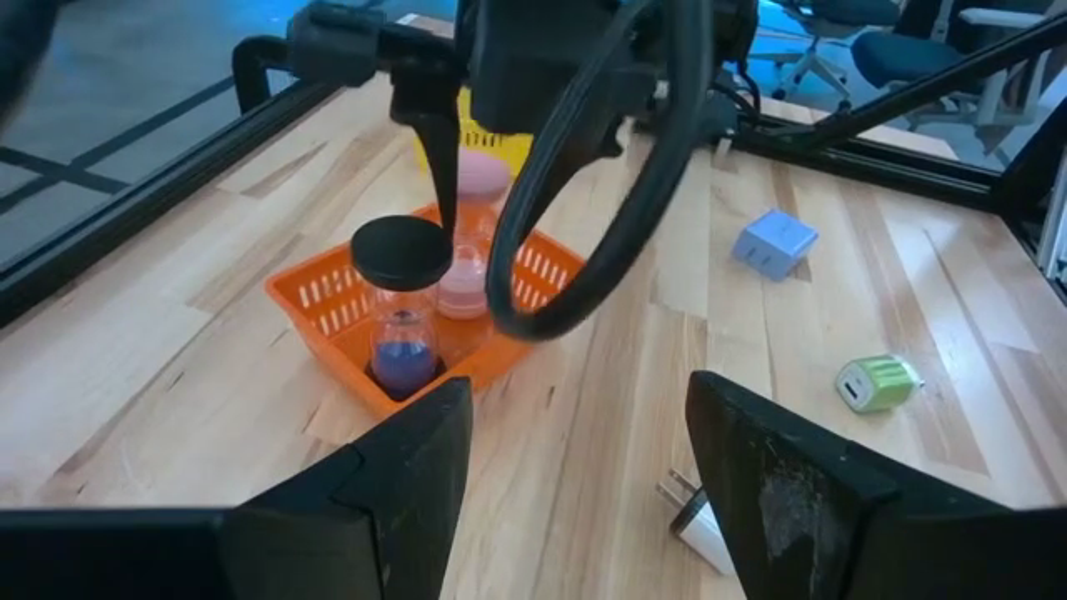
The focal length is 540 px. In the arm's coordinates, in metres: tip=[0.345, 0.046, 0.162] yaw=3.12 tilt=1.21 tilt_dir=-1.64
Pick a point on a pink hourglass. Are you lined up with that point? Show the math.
Pink hourglass: at (475, 234)
Where the gripper would land, going straight down: below the picture
Offset right in the picture ≈ -0.035 m
Offset up in the picture ≈ 0.207 m
Picture right, in the arm's axes = (cos(yaw), sin(yaw)) = (cos(3.12), sin(3.12)) = (-1.000, 0.022)
Picture up, in the arm's axes = (-sin(yaw), cos(yaw)) = (-0.022, -1.000)
Move = offset right × picture right + offset up × picture up = -0.035 × (-1.000, 0.022) + 0.207 × (-0.022, -1.000) = (0.030, -0.208) m
Target = tip + move = (0.345, 0.046) + (0.030, -0.208) = (0.375, -0.162) m
Distance to move = √(0.030² + (-0.208)²) = 0.210 m
Lined up (within 0.02 m)? 0.210 ≥ 0.02, so no
